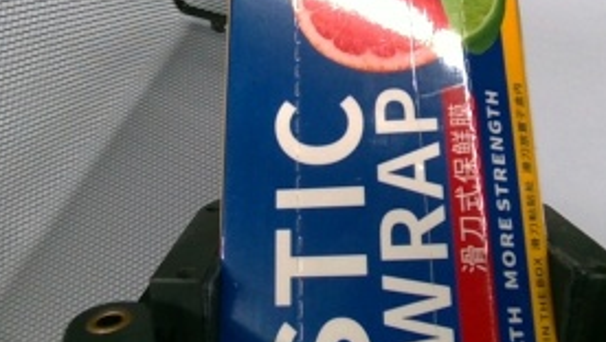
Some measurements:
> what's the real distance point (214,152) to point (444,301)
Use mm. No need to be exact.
249 mm
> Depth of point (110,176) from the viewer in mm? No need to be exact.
310 mm
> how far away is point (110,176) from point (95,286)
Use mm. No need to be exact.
70 mm
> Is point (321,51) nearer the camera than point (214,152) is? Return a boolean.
true
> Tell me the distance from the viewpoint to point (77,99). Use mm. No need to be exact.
346 mm
